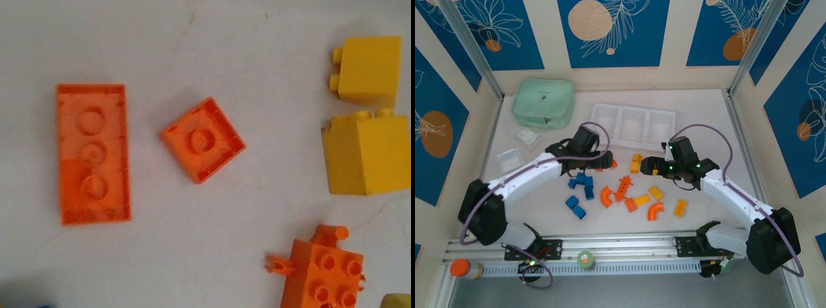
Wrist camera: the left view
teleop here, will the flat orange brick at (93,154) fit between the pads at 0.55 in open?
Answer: no
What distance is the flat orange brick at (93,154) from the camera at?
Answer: It's roughly 19.5 cm from the lens.
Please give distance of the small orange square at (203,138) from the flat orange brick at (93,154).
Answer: The distance is about 5.6 cm.
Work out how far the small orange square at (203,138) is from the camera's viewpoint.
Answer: About 21.5 cm from the camera.
